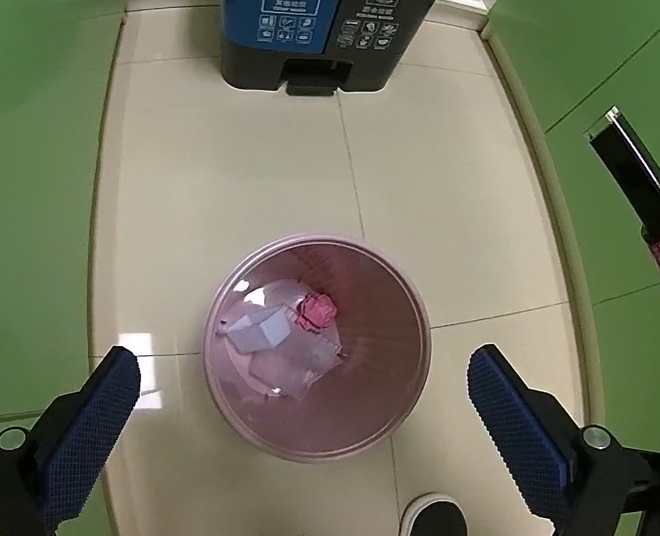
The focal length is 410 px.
Query: Estimate the real-world distance between the spot at pixel (527, 125) and the spot at pixel (286, 202).
(A) 1.481 meters
(B) 0.961 meters
(C) 0.624 meters
Result: C
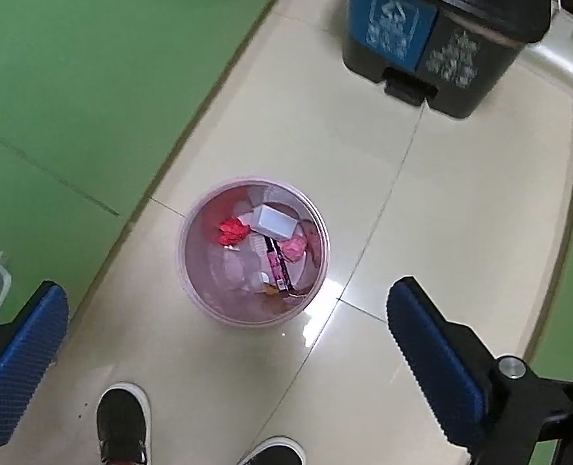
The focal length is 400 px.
Query: Estimate the real-world distance between the spot at pixel (206, 73) and the spot at pixel (530, 161).
(A) 0.523 meters
(B) 0.802 meters
Result: B
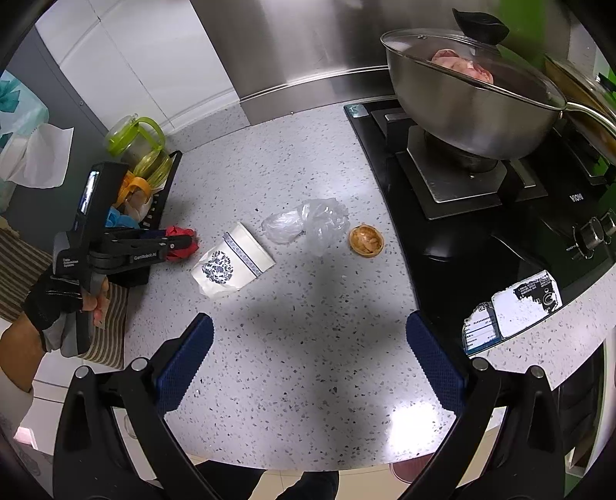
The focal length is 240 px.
Query: Estimate the real-world distance between the spot at pixel (275, 315) and the spot at pixel (356, 377).
(A) 0.103 meters
(B) 0.291 meters
(C) 0.490 meters
(D) 0.173 meters
Result: A
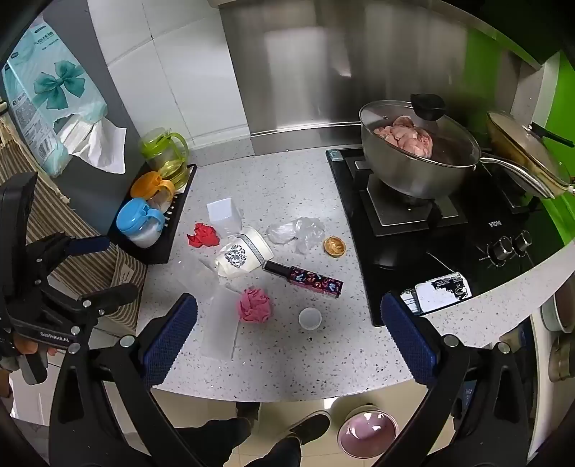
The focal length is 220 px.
Query: Estimate the real-world distance between the spot at pixel (214, 224) and the spot at pixel (438, 394).
(A) 0.360 meters
(B) 0.221 meters
(C) 0.587 meters
(D) 0.958 meters
Result: A
